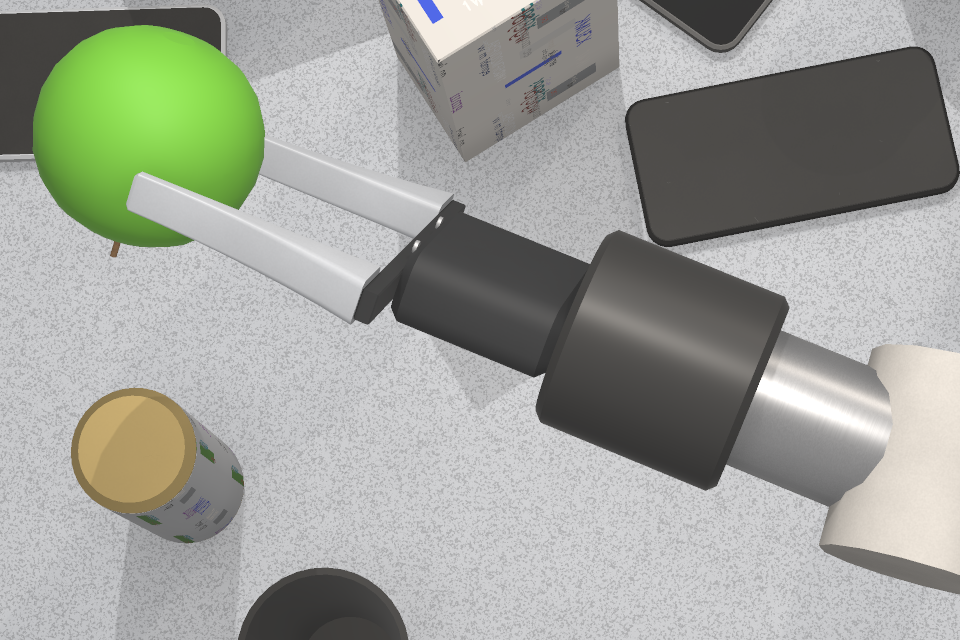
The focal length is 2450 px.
- Estimate the distance between the camera and the phone at pixel column 791, row 146. In centimetres, please. Digits only.
= 115.4
- Estimate the distance between the camera and the can at pixel column 156, row 466. In centimetres, please. Digits only.
= 101.7
- Estimate the distance between the camera and the spot at column 85, row 353. In centimetres, please. Digits only.
= 116.5
- Estimate the distance between the camera and the spot at column 0, row 497. In centimetres, please. Digits only.
= 115.5
- Estimate the distance between the camera and the spot at column 303, row 601. In centimetres, please. Digits only.
= 107.5
- Estimate the distance between the camera and the spot at column 445, row 498. In centimetres, please. Digits only.
= 114.1
